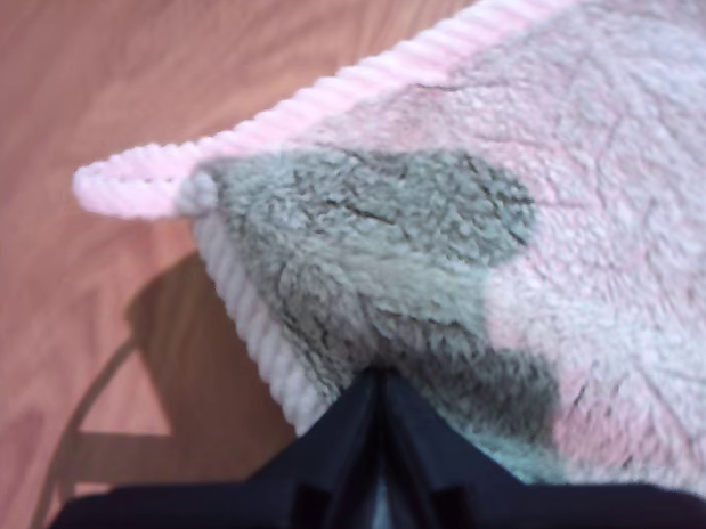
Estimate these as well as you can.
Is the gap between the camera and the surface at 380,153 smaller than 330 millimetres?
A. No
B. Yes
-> B
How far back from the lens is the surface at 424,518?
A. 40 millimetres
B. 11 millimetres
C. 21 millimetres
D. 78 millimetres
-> D
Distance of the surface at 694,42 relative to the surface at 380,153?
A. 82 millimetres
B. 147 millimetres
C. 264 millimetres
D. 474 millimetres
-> A
